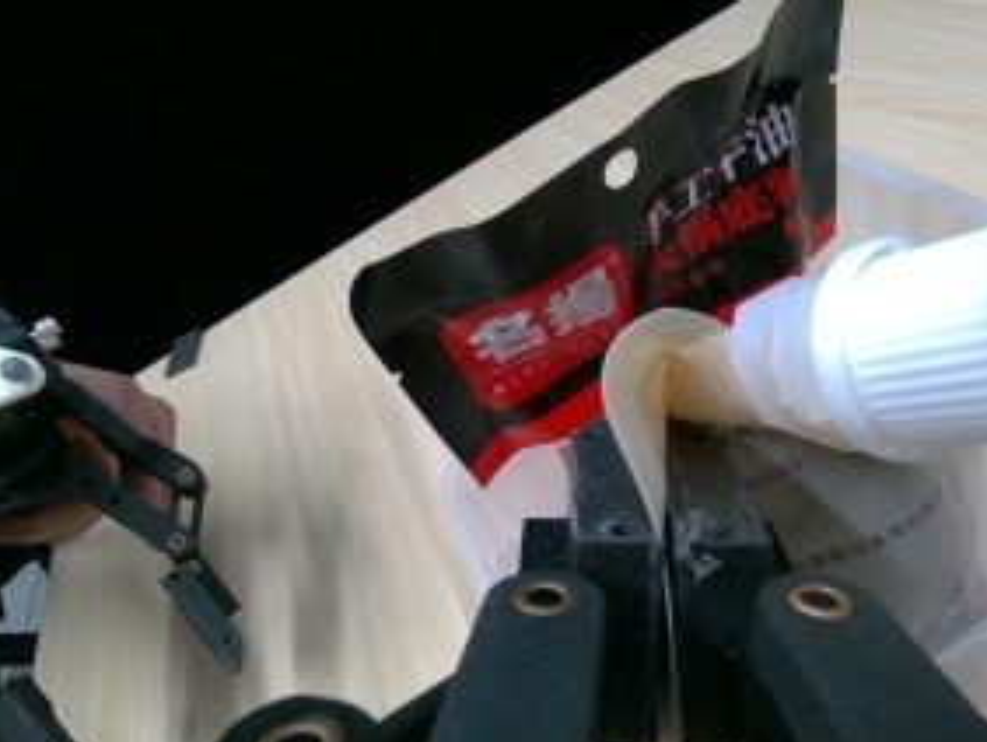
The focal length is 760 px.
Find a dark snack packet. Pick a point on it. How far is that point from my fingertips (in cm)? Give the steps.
Where the fingertips would meet: pixel (623, 464), depth ≈ 11.2 cm
Dark snack packet: pixel (495, 309), depth ≈ 15.5 cm
Forward = object depth − fingertip depth = 15.5 − 11.2 = 4.3 cm
Right of the fingertips ≈ -2.3 cm
Down from the fingertips ≈ -2.9 cm
Distance = √(forward² + right² + down²) = √(4.3² + (-2.3)² + (-2.9)²) = 5.7 cm
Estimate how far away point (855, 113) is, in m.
0.389
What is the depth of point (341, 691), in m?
0.264
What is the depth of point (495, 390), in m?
0.172
